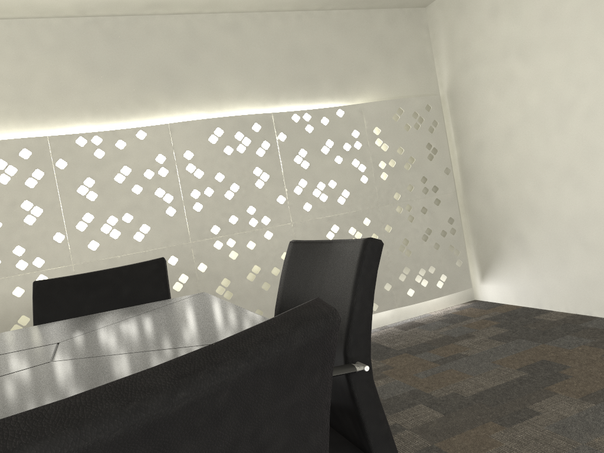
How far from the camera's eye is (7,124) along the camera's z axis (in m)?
2.59

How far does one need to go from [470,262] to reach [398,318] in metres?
0.67

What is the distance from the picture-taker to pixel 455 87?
341 cm

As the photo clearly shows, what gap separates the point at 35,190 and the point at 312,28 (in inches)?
72.8

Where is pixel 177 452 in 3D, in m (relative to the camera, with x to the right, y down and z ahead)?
(-0.08, 0.14, 0.32)

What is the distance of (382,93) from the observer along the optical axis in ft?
11.1

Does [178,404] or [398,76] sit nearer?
[178,404]

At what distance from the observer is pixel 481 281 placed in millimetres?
3511

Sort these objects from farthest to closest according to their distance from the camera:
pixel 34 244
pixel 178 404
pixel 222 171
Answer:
pixel 222 171 > pixel 34 244 > pixel 178 404

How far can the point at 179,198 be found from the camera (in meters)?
2.82

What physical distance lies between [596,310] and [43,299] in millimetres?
2594

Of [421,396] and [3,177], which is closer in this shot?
[421,396]

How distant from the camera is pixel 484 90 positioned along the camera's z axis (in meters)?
3.18

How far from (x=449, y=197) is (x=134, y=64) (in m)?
2.11

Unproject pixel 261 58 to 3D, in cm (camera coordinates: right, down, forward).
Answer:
(-24, -99, 309)

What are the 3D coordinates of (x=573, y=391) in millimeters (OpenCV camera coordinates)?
(985, 601, 1900)

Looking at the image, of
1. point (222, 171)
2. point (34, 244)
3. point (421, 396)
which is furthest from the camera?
point (222, 171)

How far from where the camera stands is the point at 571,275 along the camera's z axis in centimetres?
283

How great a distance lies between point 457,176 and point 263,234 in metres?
1.43

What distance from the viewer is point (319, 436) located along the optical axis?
0.44 metres

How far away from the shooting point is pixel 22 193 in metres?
2.54

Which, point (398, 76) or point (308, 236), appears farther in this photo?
point (398, 76)

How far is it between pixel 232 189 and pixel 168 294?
1425 mm
